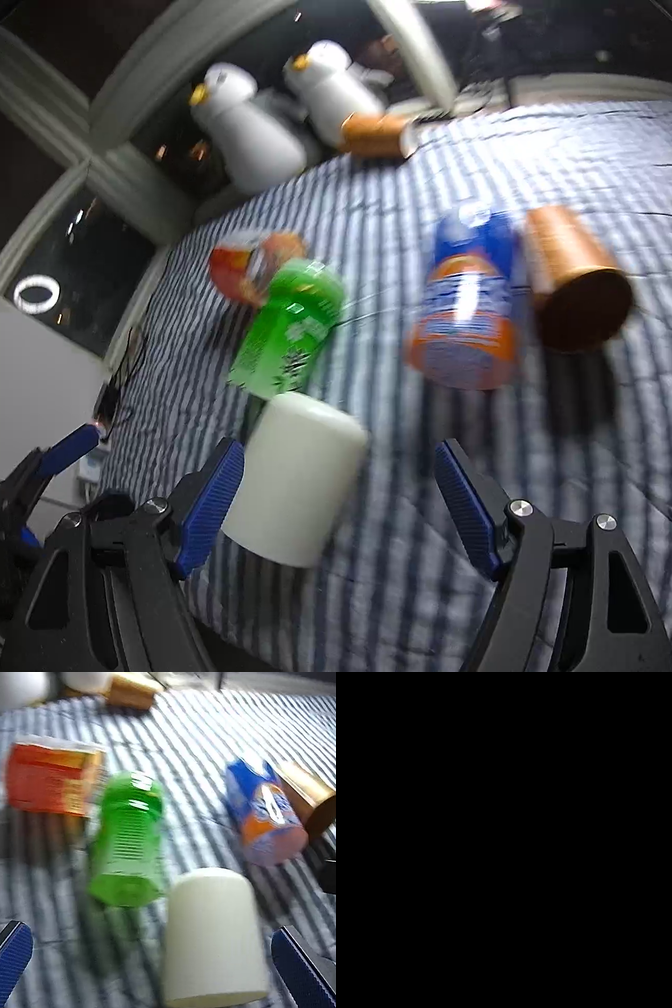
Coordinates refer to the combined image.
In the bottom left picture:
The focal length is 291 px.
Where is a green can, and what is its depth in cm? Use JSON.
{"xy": [130, 843], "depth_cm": 23.4}
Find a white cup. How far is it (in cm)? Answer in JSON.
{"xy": [215, 939], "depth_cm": 18.0}
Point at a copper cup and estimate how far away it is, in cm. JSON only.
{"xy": [314, 798], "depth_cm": 28.8}
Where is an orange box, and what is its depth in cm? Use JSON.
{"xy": [52, 777], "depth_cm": 26.6}
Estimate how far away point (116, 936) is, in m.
0.241
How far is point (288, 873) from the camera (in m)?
0.296
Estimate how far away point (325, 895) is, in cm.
27.9
